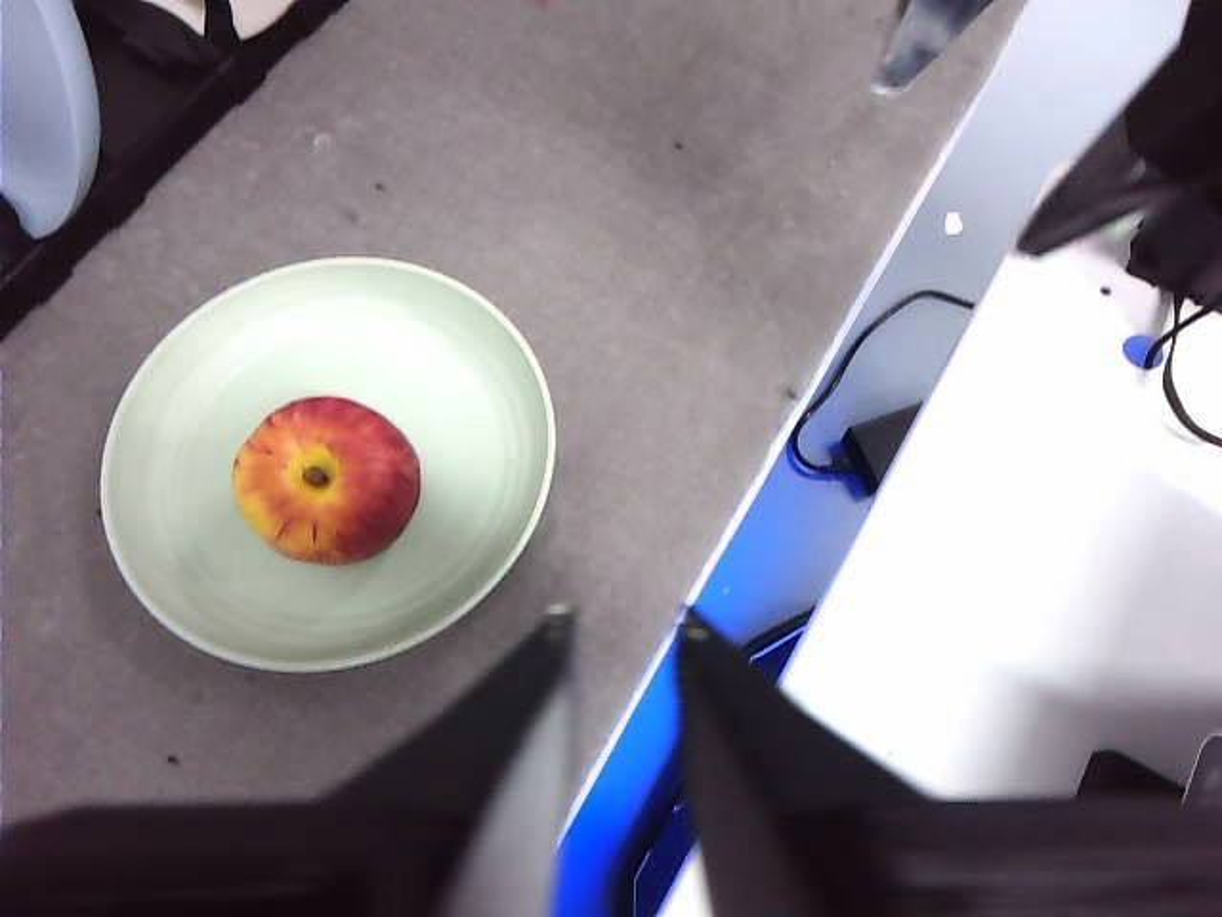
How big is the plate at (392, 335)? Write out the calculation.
Real span ≈ 19.5 cm
Edge pixels: (102, 464), (552, 464)
Span in pixels = 552 - 102 = 450 px
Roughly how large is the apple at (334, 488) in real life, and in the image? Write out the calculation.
Real span ≈ 7.1 cm
Edge pixels: (264, 418), (389, 543)
Span in pixels = √((389 - 264)² + (543 - 418)²) = 177 px
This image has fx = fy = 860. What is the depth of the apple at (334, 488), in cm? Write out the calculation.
Depth = focal length · real span / span in pixels = 860 · 7.1 / 177 = 34.5 cm
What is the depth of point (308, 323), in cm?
42.3
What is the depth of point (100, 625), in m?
0.388
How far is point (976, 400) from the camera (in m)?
0.417
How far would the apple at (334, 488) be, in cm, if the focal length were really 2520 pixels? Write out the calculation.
Depth = focal length · real span / span in pixels = 2520 · 7.1 / 177 = 101.1 cm
